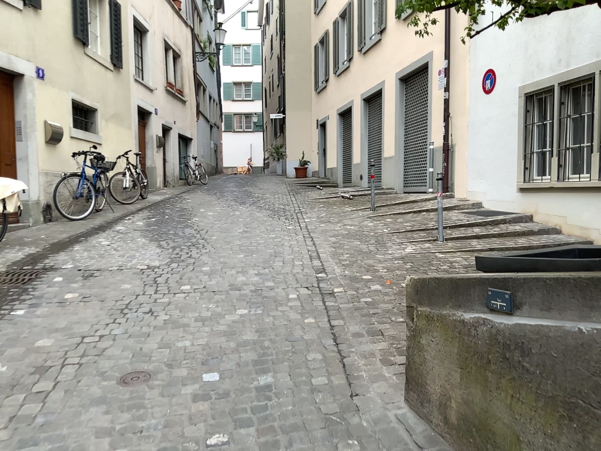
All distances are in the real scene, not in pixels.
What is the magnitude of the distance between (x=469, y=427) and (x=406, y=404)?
0.45 m

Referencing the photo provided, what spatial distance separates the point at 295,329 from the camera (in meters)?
3.36

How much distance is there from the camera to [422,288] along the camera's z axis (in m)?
2.28

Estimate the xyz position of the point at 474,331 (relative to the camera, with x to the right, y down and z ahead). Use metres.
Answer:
(0.70, 0.41, 1.95)

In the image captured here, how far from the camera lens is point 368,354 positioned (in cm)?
294

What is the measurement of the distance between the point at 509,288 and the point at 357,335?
1.52 metres

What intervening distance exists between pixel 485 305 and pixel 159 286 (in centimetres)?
316

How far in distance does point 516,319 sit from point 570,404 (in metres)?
0.29

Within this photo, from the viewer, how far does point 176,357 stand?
9.73 ft

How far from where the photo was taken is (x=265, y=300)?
395cm

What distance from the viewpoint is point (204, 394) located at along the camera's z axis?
254 cm

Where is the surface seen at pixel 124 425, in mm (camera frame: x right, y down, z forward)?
(-782, 912, 2287)

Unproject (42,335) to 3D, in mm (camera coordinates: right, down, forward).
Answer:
(-1677, 729, 3312)

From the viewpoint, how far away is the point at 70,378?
2.74 meters

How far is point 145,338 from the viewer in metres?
3.25

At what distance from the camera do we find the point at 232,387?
8.53 ft

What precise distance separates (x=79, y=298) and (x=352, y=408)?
8.68 feet
